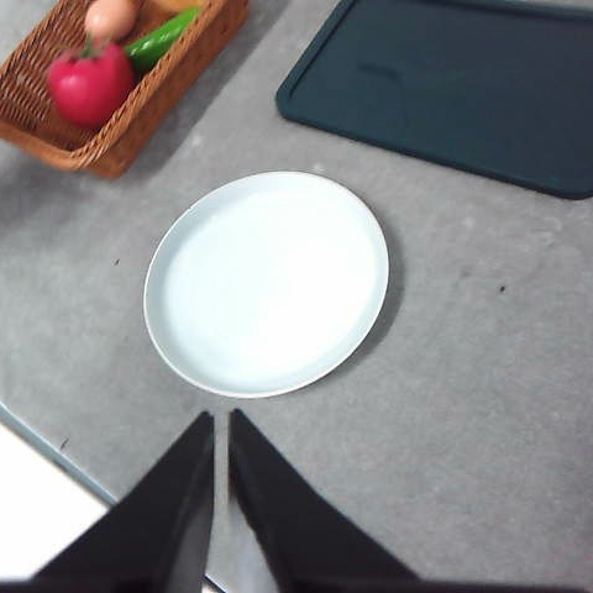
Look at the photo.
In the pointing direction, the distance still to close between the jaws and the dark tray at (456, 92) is 36.1 cm.
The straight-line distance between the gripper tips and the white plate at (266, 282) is 30.5 cm.
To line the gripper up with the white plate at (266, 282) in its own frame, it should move 3.6 cm right and 7.2 cm down.
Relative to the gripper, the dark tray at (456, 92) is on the right.
